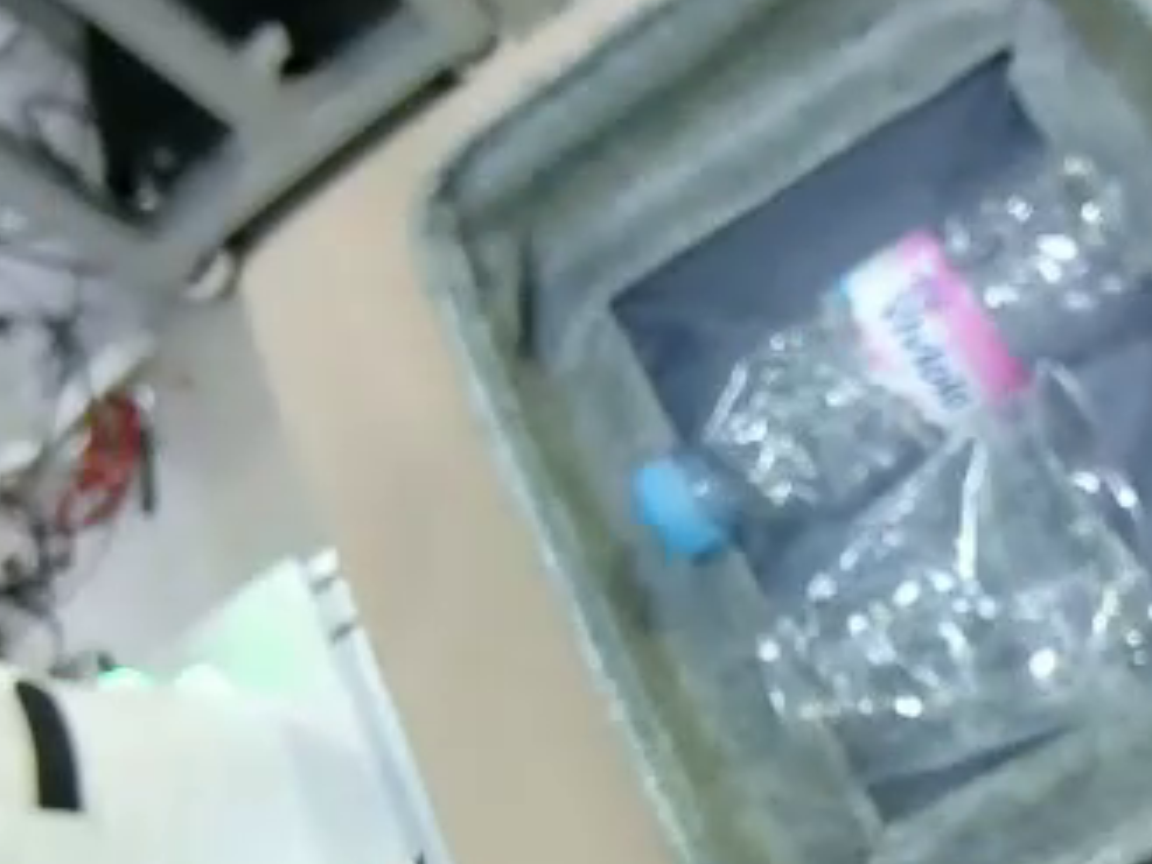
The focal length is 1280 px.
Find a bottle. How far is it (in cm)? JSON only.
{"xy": [933, 330], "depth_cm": 39.6}
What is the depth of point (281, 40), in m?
1.516
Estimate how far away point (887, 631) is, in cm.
38.2
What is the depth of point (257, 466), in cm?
155.3
